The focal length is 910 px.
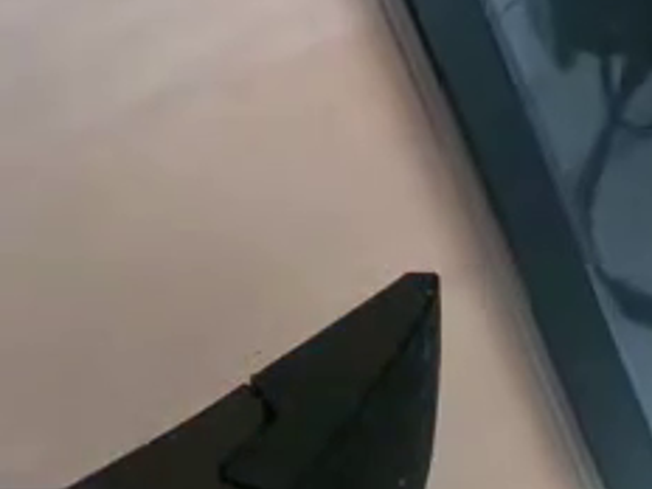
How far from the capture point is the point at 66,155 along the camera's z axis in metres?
0.137

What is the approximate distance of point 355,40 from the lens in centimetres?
15.0

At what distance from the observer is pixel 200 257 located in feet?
0.474

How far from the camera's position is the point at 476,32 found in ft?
0.512

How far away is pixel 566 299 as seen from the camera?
168 mm

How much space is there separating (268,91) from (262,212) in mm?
19

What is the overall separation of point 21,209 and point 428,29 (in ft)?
0.225

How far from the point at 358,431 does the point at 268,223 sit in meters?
0.076

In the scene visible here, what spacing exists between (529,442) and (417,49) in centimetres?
7.5

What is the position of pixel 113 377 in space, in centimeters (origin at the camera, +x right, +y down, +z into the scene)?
(-3.0, 1.9, 14.2)

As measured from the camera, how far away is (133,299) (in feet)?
0.466

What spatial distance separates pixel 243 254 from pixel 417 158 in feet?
0.110

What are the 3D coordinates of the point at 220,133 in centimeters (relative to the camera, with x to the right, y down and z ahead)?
(-1.6, -1.7, 14.4)

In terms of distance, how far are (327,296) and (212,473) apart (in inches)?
3.47

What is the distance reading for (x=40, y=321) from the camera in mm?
138

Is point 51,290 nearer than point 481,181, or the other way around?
point 51,290

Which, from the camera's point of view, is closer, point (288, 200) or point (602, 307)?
point (288, 200)

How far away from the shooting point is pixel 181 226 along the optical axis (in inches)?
5.64

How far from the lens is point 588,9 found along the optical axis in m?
0.164

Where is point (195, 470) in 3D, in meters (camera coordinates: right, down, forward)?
(-0.008, 0.015, 0.066)

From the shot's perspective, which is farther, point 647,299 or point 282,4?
point 647,299
